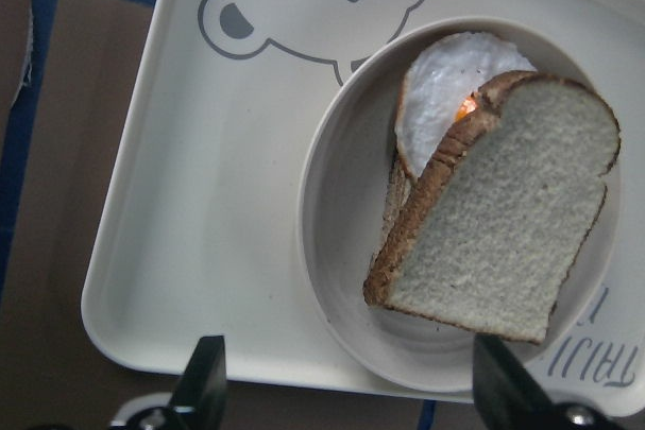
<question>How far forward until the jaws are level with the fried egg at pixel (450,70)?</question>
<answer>9.6 centimeters</answer>
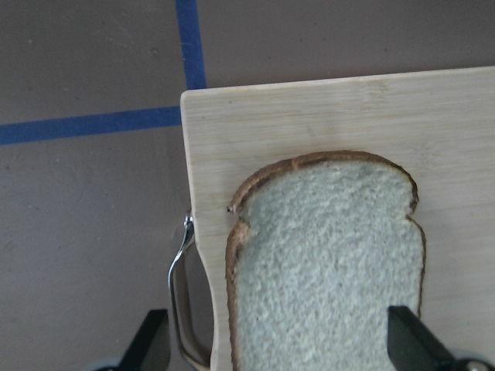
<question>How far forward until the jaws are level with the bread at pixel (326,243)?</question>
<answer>2.3 centimeters</answer>
